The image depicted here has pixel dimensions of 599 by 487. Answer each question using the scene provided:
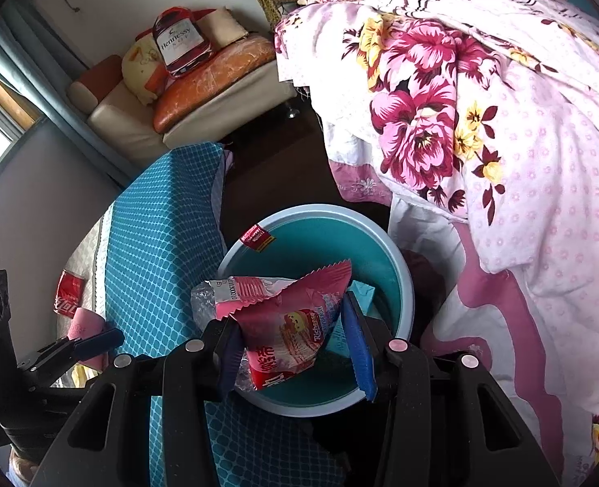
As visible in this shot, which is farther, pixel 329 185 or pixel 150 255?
pixel 329 185

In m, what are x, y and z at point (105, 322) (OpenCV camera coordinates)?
(-0.293, 0.122, 0.280)

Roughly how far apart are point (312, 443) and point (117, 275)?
0.371m

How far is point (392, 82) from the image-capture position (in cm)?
19.3

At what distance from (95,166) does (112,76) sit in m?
0.499

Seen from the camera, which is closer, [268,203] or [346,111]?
[346,111]

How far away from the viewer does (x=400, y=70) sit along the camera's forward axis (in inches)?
7.28

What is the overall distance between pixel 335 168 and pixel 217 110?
29.02 inches

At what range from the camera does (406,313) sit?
0.201 metres

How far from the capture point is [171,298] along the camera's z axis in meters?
0.244

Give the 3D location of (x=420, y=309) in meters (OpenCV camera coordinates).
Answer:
(0.219, 0.120, 0.403)

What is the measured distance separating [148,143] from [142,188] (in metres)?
0.710

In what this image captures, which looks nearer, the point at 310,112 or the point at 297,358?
the point at 297,358

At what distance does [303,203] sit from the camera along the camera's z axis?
93.0 centimetres

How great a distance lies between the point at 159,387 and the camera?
0.062m

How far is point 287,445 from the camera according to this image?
0.219 metres

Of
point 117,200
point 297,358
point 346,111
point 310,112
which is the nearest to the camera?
point 297,358

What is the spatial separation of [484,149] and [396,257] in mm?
129

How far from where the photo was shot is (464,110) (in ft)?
0.479

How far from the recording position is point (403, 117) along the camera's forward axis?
0.207m

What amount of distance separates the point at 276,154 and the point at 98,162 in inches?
33.66

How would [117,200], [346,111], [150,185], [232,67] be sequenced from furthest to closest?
[232,67]
[117,200]
[150,185]
[346,111]

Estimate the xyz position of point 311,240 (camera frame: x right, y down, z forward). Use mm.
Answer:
(16, -4, 337)
